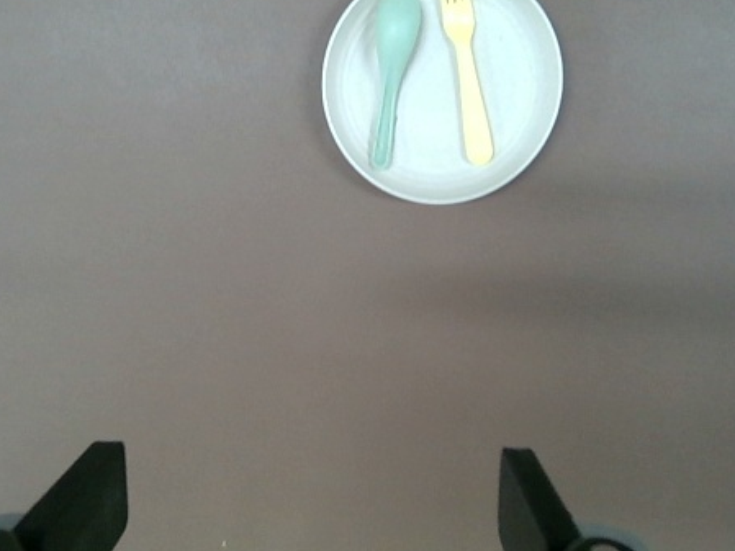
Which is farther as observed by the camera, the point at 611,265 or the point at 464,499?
the point at 464,499

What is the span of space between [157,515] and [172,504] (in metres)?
0.02

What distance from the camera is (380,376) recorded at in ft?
2.02

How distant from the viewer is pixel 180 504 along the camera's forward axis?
65.4 centimetres

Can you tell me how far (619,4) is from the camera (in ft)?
1.72

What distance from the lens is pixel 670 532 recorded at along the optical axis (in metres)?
0.65

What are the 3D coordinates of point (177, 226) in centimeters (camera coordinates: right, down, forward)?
(-17.5, -4.5, 57.9)

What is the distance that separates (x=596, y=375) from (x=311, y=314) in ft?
0.91

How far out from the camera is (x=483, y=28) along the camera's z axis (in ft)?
1.74

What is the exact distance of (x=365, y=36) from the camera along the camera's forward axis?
0.53 m

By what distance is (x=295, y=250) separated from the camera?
1.915 ft

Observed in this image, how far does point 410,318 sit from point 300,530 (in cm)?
25.4

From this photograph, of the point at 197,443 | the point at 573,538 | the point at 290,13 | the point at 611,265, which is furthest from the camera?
the point at 197,443

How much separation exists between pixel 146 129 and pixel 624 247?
443 mm

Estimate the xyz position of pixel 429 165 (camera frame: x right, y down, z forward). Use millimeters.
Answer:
(55, -97, 560)

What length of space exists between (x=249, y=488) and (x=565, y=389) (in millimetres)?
327

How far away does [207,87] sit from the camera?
0.55 metres

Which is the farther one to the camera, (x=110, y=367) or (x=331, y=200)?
(x=110, y=367)

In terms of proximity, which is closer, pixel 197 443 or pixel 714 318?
pixel 714 318

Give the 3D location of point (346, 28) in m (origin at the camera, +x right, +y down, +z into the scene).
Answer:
(-0.018, -0.208, 0.523)

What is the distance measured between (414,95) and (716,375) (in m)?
0.39

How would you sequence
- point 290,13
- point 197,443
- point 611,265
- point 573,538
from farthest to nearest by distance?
point 197,443 > point 611,265 > point 290,13 > point 573,538

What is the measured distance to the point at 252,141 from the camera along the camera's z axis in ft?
1.83
